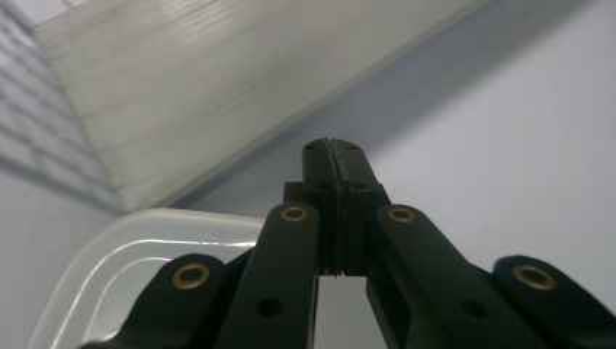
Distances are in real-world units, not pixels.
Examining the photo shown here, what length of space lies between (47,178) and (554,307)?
0.22 m

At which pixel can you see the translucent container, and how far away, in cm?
(138, 255), 14.8 cm

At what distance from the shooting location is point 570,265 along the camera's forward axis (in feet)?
0.49

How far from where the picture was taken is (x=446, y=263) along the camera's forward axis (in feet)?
0.20

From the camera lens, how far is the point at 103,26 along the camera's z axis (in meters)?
0.19

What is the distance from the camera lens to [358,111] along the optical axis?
0.18 meters

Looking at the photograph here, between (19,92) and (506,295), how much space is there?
266 millimetres

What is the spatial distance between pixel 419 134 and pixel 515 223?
66 millimetres

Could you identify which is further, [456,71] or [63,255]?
[456,71]

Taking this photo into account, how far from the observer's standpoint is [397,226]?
0.07 meters

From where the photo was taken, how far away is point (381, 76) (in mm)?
193

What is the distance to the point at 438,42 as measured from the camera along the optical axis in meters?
0.20

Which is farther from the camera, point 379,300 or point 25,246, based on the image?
point 25,246

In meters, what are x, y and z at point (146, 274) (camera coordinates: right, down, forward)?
(-0.074, 0.046, 0.144)

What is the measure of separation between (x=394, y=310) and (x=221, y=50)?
16.9 centimetres

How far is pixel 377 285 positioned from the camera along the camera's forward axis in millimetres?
80

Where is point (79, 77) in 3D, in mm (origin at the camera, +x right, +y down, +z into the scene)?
(-131, -55, 179)

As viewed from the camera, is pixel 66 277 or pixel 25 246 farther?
pixel 25 246
